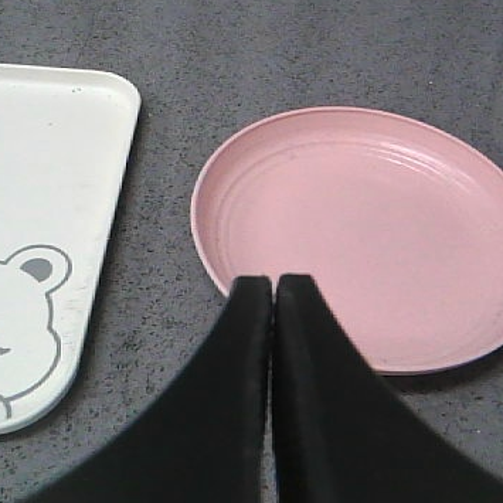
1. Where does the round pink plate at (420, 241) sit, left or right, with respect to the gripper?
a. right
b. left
a
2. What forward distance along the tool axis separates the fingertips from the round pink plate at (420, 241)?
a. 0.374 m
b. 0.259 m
b
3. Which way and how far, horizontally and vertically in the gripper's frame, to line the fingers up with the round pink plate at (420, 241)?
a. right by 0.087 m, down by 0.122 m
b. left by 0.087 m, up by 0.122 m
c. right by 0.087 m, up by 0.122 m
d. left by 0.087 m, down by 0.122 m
a
